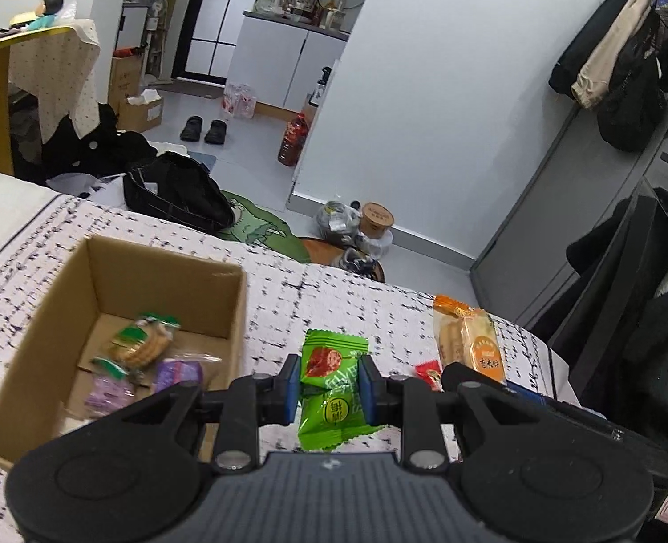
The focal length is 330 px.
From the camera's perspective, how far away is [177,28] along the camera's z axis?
2.123m

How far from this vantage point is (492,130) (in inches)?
44.69

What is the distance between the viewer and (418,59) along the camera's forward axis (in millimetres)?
1005

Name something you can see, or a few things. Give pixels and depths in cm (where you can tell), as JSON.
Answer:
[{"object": "open cardboard box", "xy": [240, 298]}, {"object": "green snack packet", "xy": [333, 395], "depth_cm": 13.4}, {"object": "lidded tub", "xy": [376, 218], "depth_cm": 128.3}, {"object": "black bag", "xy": [173, 195], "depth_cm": 92.5}, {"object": "green mat", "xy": [263, 228], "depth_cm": 124.8}]

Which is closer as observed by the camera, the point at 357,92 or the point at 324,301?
the point at 324,301

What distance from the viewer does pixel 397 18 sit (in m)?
0.909

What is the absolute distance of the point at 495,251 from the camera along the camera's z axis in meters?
1.412

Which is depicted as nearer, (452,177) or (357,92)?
(357,92)

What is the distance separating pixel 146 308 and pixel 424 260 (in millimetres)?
1361

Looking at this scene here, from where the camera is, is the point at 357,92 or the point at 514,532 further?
the point at 357,92

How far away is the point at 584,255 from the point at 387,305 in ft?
1.667

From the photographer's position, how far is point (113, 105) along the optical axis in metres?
1.345

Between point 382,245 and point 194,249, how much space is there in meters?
0.999

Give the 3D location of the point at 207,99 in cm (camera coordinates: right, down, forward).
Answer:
(-99.5, -137.6, 224.1)

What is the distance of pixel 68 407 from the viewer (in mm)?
198

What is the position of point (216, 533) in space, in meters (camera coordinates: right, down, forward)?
(-0.018, 0.041, 0.037)

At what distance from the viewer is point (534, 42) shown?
85.7 centimetres

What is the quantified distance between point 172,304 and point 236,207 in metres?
1.085
